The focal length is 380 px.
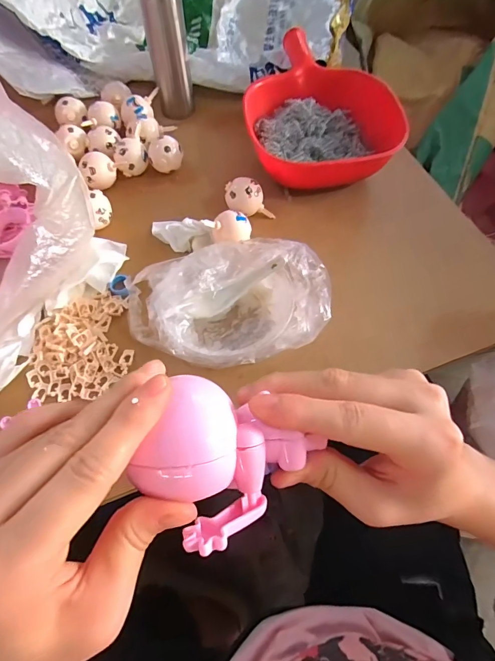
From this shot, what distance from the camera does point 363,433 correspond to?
16.1cm

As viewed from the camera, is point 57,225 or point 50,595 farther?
point 57,225

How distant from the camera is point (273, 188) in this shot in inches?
21.78

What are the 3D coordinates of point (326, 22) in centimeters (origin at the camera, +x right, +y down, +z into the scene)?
(13.3, -51.9, 63.9)

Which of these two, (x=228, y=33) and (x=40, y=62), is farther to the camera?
(x=228, y=33)

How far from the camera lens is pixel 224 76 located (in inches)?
24.14

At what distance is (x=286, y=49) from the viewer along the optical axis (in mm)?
589

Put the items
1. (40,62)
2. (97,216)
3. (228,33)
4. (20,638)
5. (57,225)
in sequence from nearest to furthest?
(20,638), (57,225), (97,216), (40,62), (228,33)

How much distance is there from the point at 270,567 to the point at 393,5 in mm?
1103

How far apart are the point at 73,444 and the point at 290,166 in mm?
454

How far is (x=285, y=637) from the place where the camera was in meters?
0.336

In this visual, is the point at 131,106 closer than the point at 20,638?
No

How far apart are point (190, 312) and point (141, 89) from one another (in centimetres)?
48.6

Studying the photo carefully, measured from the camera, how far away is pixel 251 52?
693mm

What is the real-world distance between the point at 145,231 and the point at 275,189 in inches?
7.76

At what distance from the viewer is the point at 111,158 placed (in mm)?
548

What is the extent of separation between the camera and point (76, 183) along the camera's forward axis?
0.408 m

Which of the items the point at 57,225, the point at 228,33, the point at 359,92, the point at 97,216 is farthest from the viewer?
the point at 228,33

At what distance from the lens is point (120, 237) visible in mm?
515

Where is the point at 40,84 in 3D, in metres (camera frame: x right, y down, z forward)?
(-0.332, -0.395, 0.608)

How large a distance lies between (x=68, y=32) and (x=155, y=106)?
0.207 metres

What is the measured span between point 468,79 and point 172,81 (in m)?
0.467

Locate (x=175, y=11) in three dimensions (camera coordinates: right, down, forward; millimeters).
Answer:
(-98, -432, 514)
